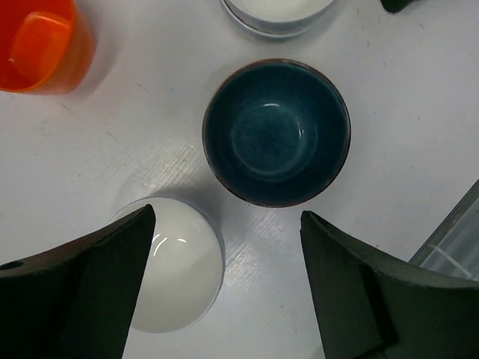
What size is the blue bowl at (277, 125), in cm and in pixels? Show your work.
Physical size ≈ 13.7 cm
Edges: (276, 59), (276, 206)
Apparent size = 206 − 59 = 147 px
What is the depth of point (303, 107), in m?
0.316
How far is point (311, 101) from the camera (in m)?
0.302
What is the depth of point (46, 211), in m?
0.333
